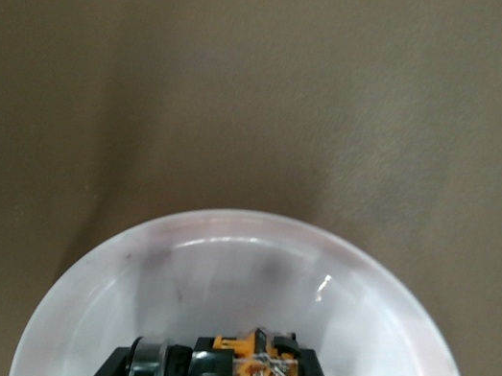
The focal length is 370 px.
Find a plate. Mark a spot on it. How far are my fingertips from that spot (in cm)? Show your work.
Where the fingertips would meet: pixel (217, 365), depth ≈ 16.4 cm
Plate: pixel (180, 277), depth ≈ 15.8 cm
Forward = object depth - fingertip depth = 15.8 - 16.4 = -0.6 cm
Right of the fingertips ≈ -1.5 cm
Down from the fingertips ≈ -4.0 cm
Straight-line distance = √(forward² + right² + down²) = √((-0.6)² + (-1.5)² + (-4.0)²) = 4.3 cm
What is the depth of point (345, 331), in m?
0.154
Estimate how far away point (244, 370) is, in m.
0.135
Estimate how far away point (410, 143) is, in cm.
15.1
